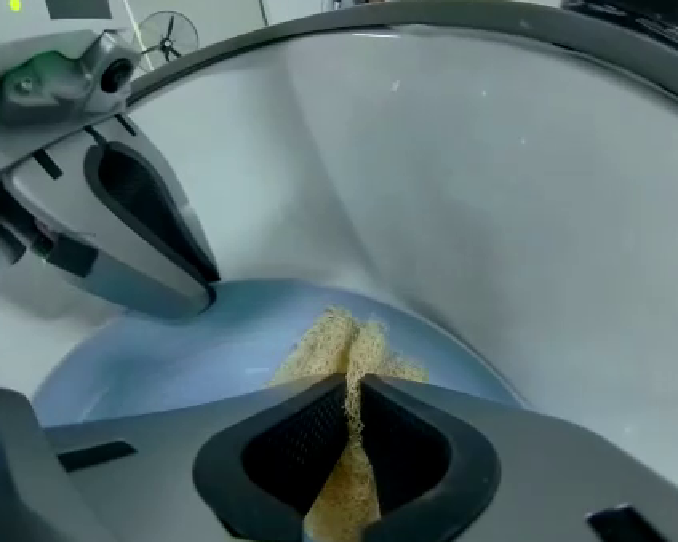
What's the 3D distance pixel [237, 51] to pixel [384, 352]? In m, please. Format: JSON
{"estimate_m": 0.222}
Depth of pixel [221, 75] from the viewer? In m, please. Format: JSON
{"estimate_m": 0.139}
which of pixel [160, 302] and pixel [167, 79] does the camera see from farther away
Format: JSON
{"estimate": "pixel [167, 79]"}
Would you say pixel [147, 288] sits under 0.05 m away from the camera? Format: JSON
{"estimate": false}
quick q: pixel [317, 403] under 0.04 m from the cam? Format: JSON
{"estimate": false}
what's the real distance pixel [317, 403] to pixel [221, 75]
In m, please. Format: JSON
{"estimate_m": 0.216}
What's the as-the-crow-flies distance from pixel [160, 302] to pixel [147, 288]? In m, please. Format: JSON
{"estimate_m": 0.010}
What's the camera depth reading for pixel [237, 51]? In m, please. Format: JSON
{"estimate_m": 0.132}
